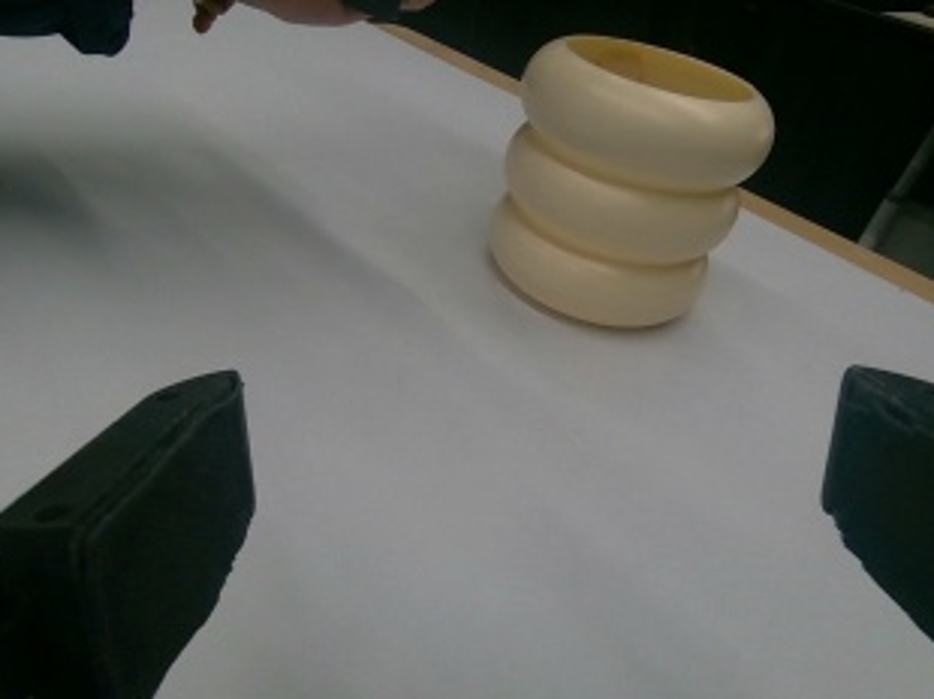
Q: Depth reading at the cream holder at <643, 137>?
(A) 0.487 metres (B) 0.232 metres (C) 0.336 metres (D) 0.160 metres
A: (B)
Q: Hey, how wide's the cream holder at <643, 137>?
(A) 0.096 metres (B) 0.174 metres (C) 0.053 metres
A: (A)
